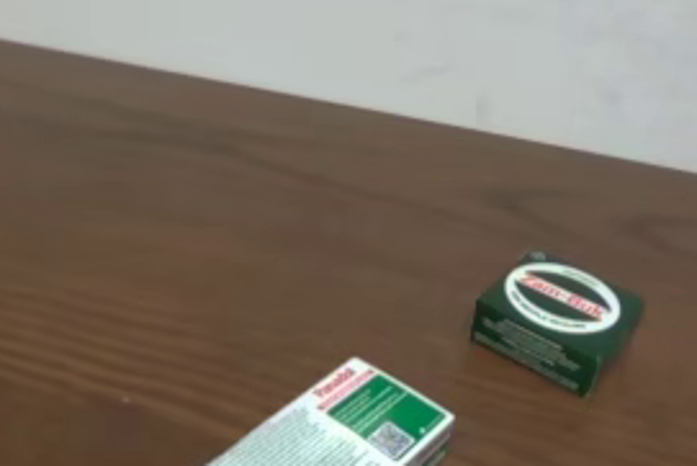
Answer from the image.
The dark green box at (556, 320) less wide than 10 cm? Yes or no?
yes
